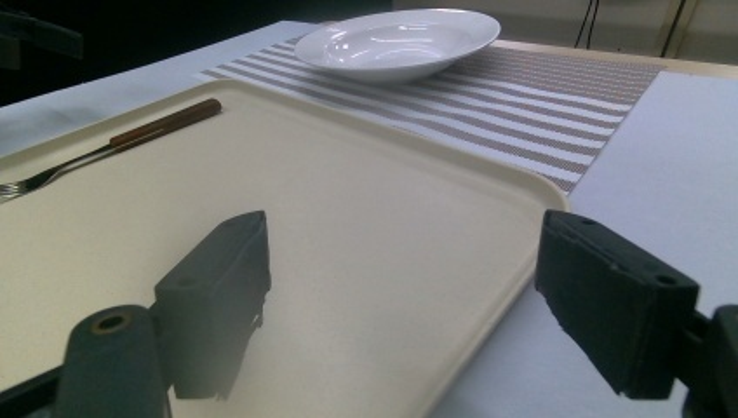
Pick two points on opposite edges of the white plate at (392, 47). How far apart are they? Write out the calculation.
True span: about 19.0 cm
Edge pixels: (298, 58), (496, 36)
Span in pixels = sqrt((496 - 298)^2 + (58 - 36)^2) = 199 px
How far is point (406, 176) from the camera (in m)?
0.242
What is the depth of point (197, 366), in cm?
6.8
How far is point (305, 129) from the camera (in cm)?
31.1
